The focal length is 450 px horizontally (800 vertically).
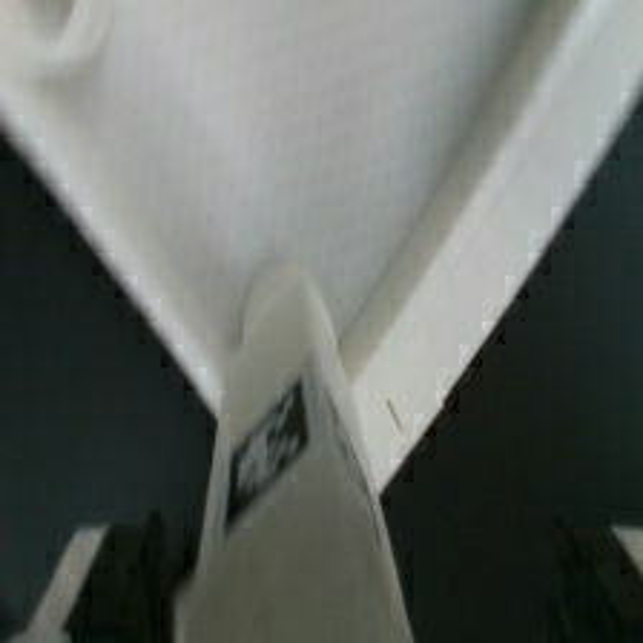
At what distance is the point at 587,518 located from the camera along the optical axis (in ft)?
0.760

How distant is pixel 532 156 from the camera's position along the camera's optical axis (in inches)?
6.46

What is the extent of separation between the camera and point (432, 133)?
0.177m

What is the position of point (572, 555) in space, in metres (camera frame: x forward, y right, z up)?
(0.078, 0.042, -0.023)

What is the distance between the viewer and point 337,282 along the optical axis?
181mm

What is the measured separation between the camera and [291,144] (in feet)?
0.554

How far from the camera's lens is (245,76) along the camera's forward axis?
162 mm

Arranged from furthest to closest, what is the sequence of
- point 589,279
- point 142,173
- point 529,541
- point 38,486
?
point 529,541 → point 589,279 → point 38,486 → point 142,173

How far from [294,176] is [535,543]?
16.1 cm

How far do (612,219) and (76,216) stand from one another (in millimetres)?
220

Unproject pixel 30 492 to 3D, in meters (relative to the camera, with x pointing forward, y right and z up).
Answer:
(0.182, -0.119, -0.040)

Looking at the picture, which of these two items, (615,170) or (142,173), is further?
(615,170)

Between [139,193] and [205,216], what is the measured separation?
0.076 ft

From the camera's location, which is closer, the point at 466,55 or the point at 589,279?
the point at 466,55

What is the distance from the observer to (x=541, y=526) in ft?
0.746

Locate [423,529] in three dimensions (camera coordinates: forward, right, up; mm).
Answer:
(215, 46, -57)

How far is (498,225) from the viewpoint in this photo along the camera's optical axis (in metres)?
0.165

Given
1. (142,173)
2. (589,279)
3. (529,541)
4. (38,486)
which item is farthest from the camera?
(529,541)

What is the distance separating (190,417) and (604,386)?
0.628ft

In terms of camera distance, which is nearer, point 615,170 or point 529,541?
point 615,170

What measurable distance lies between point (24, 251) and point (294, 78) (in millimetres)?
103

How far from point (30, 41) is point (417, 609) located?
0.680 ft

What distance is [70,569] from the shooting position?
7.4cm
